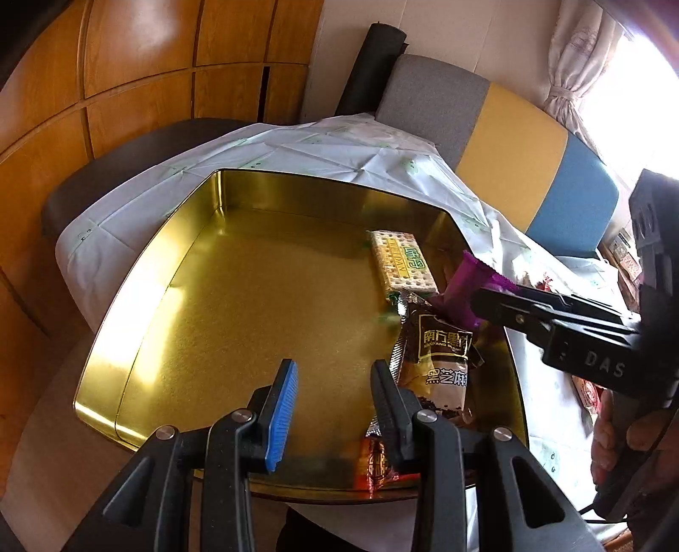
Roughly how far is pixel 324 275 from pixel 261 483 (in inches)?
7.12

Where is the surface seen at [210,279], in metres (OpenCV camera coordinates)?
(-0.109, -0.015, 0.213)

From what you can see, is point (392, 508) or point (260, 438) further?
point (392, 508)

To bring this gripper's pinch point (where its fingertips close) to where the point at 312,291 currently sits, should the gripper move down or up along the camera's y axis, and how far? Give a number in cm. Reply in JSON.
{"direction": "up", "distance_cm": 3.9}

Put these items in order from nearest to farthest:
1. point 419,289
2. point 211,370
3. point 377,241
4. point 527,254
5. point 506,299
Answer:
point 506,299 → point 211,370 → point 419,289 → point 377,241 → point 527,254

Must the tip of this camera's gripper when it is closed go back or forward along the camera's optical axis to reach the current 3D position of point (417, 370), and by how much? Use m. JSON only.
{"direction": "forward", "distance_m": 0.032}

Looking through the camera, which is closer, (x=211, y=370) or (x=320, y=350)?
(x=211, y=370)

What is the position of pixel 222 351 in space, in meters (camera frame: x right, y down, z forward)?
(-0.081, 0.040, 0.176)

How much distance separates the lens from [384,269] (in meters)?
0.224

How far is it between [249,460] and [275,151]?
474 millimetres

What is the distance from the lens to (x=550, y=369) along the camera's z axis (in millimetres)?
218

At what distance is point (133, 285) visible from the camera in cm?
14.4

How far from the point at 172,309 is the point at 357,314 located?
6.15 inches

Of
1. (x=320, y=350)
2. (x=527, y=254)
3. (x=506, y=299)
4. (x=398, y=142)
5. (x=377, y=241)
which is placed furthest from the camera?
(x=398, y=142)

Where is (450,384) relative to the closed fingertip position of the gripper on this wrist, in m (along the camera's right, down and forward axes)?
(0.073, 0.020, 0.015)

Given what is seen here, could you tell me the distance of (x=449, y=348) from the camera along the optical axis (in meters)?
0.161

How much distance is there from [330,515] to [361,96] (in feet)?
4.088

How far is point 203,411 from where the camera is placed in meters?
0.145

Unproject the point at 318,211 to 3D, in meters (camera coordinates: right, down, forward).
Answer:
(-0.018, -0.098, 0.289)

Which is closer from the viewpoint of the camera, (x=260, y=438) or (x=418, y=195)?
(x=260, y=438)

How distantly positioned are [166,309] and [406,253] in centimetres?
22.3

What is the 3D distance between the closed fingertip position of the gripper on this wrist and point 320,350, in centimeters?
6.3

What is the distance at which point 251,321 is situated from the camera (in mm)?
197

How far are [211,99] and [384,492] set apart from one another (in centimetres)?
108.0

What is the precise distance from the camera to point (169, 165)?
0.344 meters

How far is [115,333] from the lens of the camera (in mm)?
125

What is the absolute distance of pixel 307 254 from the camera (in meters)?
0.255
